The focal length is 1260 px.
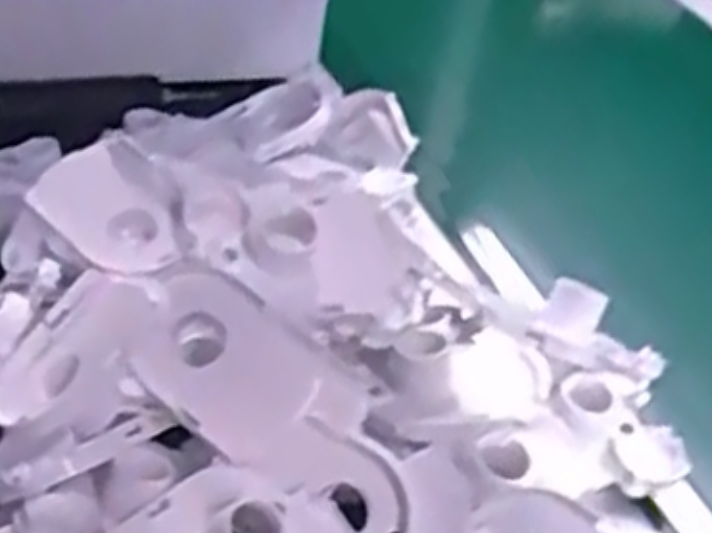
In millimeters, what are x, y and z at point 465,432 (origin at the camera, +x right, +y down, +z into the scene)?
(48, 75, 580)

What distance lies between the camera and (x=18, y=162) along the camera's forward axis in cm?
73.3

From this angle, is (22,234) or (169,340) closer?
(169,340)

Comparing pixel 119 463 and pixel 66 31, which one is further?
pixel 66 31

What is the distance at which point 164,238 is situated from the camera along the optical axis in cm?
58.2

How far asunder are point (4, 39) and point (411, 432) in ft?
1.272

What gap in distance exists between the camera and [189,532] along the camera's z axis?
0.506m

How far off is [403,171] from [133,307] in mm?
283

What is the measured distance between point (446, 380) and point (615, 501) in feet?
0.348

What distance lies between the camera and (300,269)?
1.854 ft

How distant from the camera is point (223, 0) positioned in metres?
0.815

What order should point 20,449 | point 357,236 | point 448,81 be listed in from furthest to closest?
point 448,81 > point 357,236 > point 20,449

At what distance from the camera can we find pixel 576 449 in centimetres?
60.9

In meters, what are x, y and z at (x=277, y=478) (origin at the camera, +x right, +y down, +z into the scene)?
(-0.033, 0.089, 0.528)

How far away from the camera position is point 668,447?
626mm

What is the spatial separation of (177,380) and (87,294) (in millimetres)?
55

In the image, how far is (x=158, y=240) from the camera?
1.914ft

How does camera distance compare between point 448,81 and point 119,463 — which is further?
point 448,81

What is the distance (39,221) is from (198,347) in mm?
119

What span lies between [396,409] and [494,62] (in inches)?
40.17

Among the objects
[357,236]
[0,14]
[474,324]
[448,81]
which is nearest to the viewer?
[357,236]

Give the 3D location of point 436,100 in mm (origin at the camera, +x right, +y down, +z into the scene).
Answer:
(96, -202, 1554)

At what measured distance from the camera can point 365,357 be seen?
59.9 centimetres
